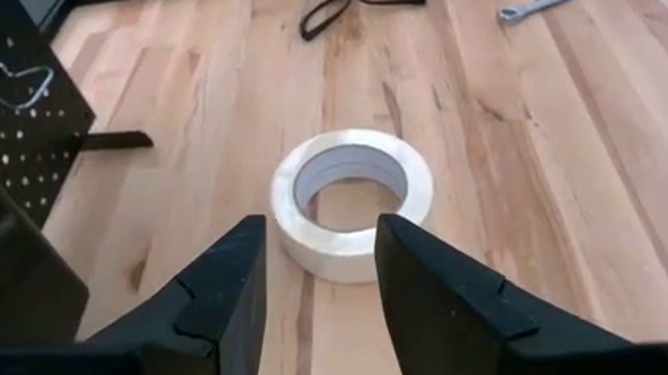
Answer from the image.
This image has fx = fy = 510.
(1) depth of the point at [454, 156]
[cm] Reply in plain English.
Solution: The distance from the camera to the point at [454, 156] is 42.0 cm.
(2) Which one is closer to the lens, the point at [278, 33] or the point at [418, 238], in this image? Reply in plain English.
Solution: Out of the point at [278, 33] and the point at [418, 238], closest to the camera is the point at [418, 238].
(3) Please tell me the depth of the point at [243, 38] as seen from the camera. [cm] Reply in plain English.
Solution: The camera sees the point at [243, 38] at a depth of 56.4 cm.
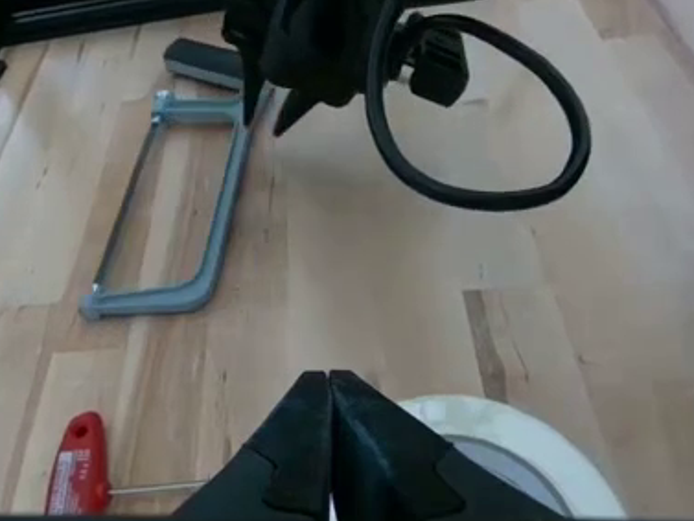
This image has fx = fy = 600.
(4) depth of the point at [199, 337]
[cm] Reply in plain English.
Solution: The distance from the camera to the point at [199, 337] is 30.6 cm.
(5) Which one is closer to the lens, the point at [85, 249] or the point at [232, 129], in this image? Reply in plain English.
Solution: Out of the point at [85, 249] and the point at [232, 129], closest to the camera is the point at [85, 249].
(6) Please tell me the depth of the point at [199, 151] as seen from the camera. [cm] Reply in plain English.
Solution: The camera sees the point at [199, 151] at a depth of 40.3 cm.
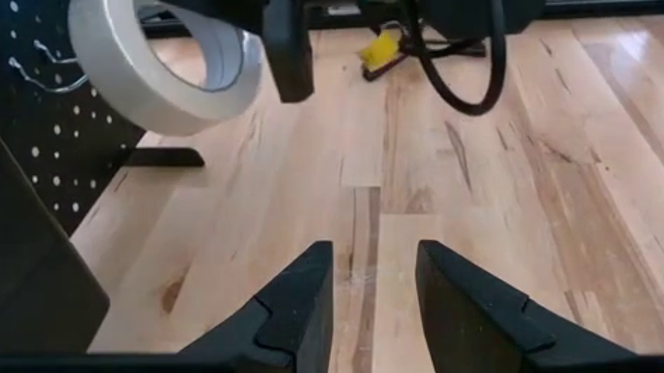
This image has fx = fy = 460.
(7) depth of the point at [257, 25]
[cm] Reply in plain English.
Solution: The distance from the camera to the point at [257, 25] is 29.1 cm.
(8) Which one is closer to the lens, the point at [556, 56] or the point at [496, 362], in this image? Reply in plain English.
Solution: Out of the point at [556, 56] and the point at [496, 362], closest to the camera is the point at [496, 362].
(9) Please tell me the depth of the point at [306, 342] as seen from the camera. [cm] Reply in plain English.
Solution: The camera sees the point at [306, 342] at a depth of 6.6 cm.
